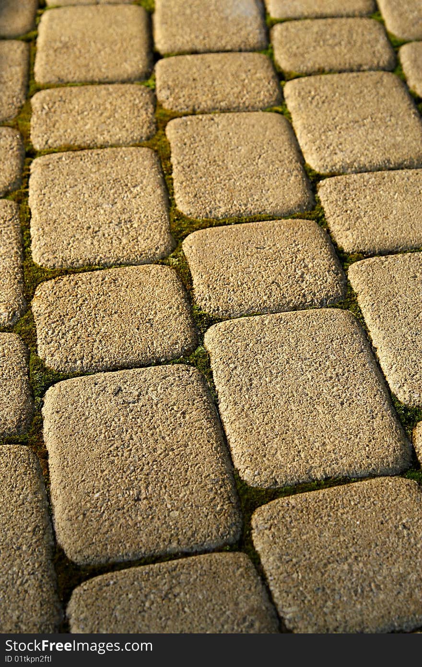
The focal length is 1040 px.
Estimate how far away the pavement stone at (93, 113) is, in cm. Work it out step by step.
Edge pixels: (30, 120), (154, 113)
Real span: about 11.3 cm
Apparent span = sqrt((154 - 30)^2 + (120 - 113)^2) = 124 px
Depth = focal length * real span / apparent span = 1040 * 11.3 / 124 = 94.8 cm
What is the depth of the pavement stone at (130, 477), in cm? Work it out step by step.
Edge pixels: (127, 369), (154, 557)
Real span: about 13.2 cm
Apparent span = sqrt((154 - 127)^2 + (557 - 369)^2) = 190 px
Depth = focal length * real span / apparent span = 1040 * 13.2 / 190 = 72.3 cm
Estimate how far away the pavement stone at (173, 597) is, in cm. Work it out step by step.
Edge pixels: (66, 609), (274, 609)
Real span: about 13.3 cm
Apparent span = 274 - 66 = 208 px
Depth = focal length * real span / apparent span = 1040 * 13.3 / 208 = 66.5 cm
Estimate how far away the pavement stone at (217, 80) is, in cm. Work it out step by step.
Edge pixels: (155, 85), (278, 80)
Real span: about 11.5 cm
Apparent span = sqrt((278 - 155)^2 + (85 - 80)^2) = 123 px
Depth = focal length * real span / apparent span = 1040 * 11.5 / 123 = 97.2 cm
